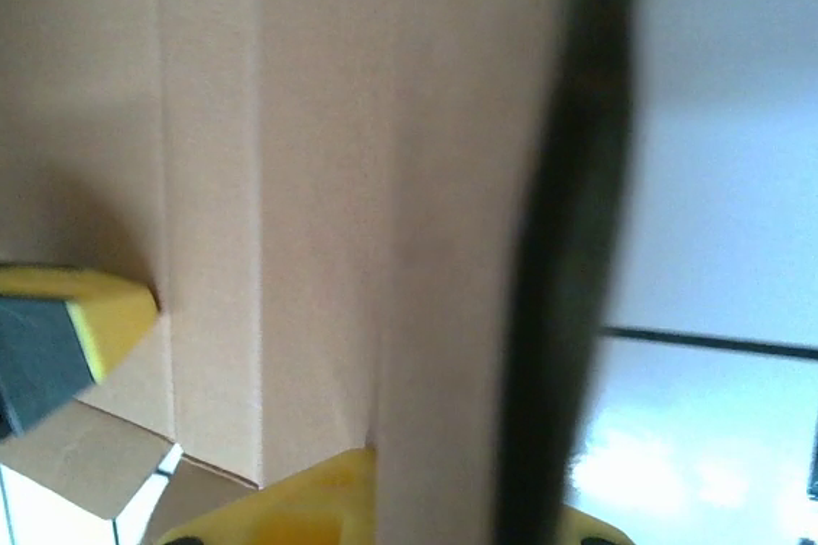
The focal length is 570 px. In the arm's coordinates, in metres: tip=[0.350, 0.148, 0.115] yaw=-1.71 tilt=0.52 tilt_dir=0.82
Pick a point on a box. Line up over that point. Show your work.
Box: pixel (268, 117)
Spot straight below the gripper: (524, 322)
Offset right in the image ≈ -0.093 m
Offset up in the image ≈ 0.069 m
Image right, in the arm's axes = (cos(yaw), sin(yaw)) = (cos(-1.71), sin(-1.71)) = (-0.139, -0.990)
Image up, in the arm's axes = (-sin(yaw), cos(yaw)) = (0.990, -0.139)
Move = offset right × image right + offset up × image up = -0.093 × (-0.139, -0.990) + 0.069 × (0.990, -0.139) = (0.081, 0.082) m
Goal = tip + move = (0.350, 0.148) + (0.081, 0.082) = (0.431, 0.230) m
Length of the move = √(0.081² + 0.082²) = 0.115 m
Lined up to begin with (within 0.02 m)? 0.115 ≥ 0.02, so no
